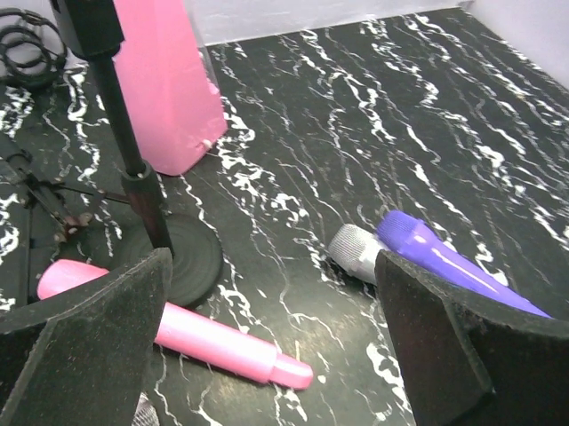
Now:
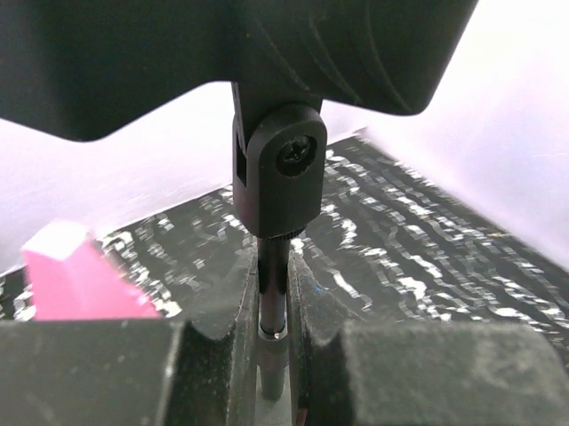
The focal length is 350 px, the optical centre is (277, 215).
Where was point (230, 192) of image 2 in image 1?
[313, 36]
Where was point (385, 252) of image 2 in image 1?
[465, 120]
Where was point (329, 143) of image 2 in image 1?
[425, 9]
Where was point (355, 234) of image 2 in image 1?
[435, 98]
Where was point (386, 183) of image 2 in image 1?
[483, 58]
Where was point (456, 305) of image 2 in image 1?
[536, 182]
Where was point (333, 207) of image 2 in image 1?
[417, 69]
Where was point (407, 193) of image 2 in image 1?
[508, 71]
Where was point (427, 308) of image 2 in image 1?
[501, 176]
